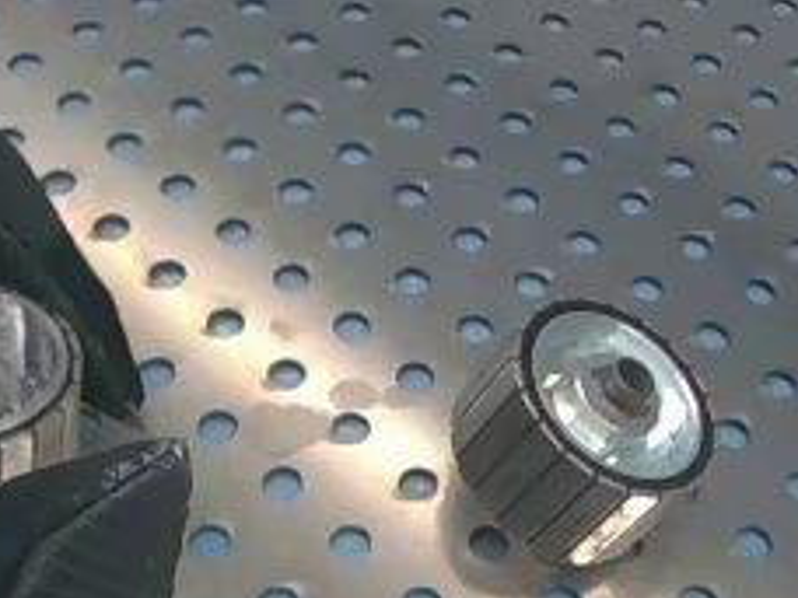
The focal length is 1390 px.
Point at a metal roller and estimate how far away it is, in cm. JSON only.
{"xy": [579, 435], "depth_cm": 21.5}
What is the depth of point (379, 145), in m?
0.299
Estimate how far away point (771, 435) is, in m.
0.272
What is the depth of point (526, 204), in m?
0.297
